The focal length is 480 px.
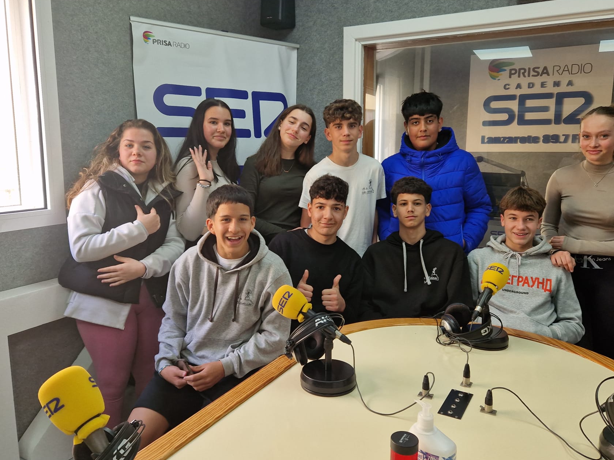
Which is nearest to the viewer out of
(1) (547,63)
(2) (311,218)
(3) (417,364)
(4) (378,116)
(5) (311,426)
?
(5) (311,426)

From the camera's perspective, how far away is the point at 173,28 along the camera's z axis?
233cm

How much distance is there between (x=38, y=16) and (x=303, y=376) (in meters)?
1.72

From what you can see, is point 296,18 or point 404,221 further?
point 296,18

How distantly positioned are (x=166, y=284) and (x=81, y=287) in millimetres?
348

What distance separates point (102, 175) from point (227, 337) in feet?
2.90

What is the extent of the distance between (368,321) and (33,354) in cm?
136

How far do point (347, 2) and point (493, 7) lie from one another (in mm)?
835

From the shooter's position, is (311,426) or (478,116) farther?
(478,116)

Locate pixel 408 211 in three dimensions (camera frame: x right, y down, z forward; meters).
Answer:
(0.43, -0.08, 2.01)

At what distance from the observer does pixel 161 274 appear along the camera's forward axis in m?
2.13

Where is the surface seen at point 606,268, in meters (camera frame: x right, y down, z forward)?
(1.33, 0.17, 2.07)

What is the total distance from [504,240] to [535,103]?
100 cm

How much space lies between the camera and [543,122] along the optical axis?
100 inches

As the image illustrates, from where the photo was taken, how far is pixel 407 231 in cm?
204

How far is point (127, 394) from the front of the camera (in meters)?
2.23

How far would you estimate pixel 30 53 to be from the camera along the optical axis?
1907 mm

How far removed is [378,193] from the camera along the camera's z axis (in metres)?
2.36

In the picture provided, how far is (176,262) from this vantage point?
69.3 inches

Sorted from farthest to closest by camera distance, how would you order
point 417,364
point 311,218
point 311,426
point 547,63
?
point 547,63
point 311,218
point 417,364
point 311,426

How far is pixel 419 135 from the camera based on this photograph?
2.29 meters

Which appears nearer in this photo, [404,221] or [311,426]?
[311,426]

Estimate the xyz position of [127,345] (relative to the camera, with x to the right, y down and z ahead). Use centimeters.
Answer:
(-76, 49, 208)
